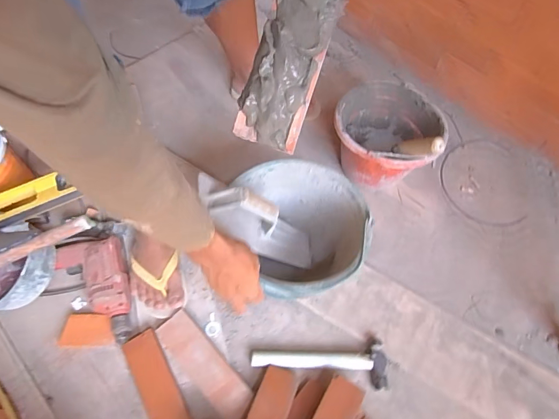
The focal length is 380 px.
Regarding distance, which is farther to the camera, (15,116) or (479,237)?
(479,237)

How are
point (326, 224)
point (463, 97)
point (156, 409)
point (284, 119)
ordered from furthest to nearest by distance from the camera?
1. point (463, 97)
2. point (326, 224)
3. point (156, 409)
4. point (284, 119)

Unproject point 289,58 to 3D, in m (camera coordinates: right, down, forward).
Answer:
(0.009, -0.129, 0.326)

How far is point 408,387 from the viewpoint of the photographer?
0.693m

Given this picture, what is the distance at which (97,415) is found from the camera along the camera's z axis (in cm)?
65.8

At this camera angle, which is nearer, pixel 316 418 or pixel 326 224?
pixel 316 418

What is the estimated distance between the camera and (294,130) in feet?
1.151

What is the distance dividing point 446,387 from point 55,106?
0.754 metres

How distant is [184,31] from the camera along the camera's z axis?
1.151 metres

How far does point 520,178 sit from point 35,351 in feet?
3.797

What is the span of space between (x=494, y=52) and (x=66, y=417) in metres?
1.176

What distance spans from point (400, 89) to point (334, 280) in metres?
0.537

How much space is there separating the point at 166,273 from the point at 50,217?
0.311 meters

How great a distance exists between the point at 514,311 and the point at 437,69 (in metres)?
0.649

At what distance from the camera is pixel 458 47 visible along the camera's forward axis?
3.131 feet

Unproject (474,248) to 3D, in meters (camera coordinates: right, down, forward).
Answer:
(0.443, 0.089, 0.845)

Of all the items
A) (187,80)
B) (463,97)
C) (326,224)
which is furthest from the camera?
(187,80)

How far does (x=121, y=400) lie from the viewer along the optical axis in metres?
0.666

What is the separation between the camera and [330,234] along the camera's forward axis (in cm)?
78.3

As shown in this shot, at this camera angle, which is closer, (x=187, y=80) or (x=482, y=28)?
(x=482, y=28)

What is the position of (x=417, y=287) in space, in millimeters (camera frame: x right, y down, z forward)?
(292, 165, 783)

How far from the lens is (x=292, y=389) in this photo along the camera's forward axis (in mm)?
664

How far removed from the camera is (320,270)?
0.768 m
